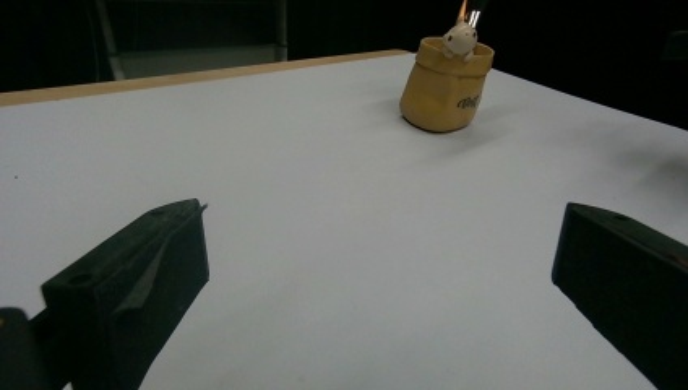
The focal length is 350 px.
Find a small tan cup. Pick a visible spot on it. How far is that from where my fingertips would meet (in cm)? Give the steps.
Where the fingertips would meet: at (374, 218), depth ≈ 11.4 cm
Small tan cup: at (443, 91), depth ≈ 33.8 cm
Ahead = object depth - fingertip depth = 33.8 - 11.4 = 22.4 cm
Right of the fingertips ≈ 8.6 cm
Down from the fingertips ≈ -10.7 cm
Total distance = sqrt(ahead^2 + right^2 + down^2) = sqrt(22.4^2 + 8.6^2 + (-10.7)^2) = 26.3 cm
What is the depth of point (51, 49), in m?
1.335
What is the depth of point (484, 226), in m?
0.248
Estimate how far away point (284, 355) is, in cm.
15.7
